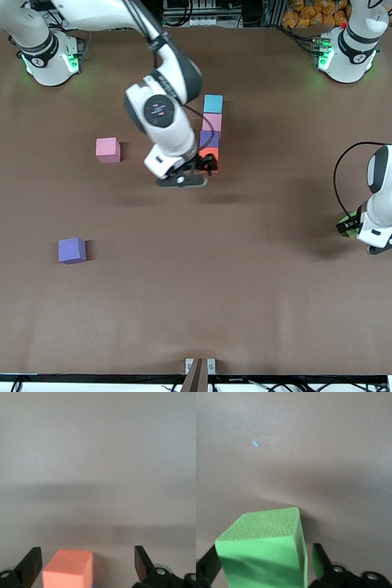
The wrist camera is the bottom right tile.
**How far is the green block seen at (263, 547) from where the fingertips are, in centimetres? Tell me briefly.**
The green block seen at (263, 547) sits 6 centimetres from the gripper's fingertips.

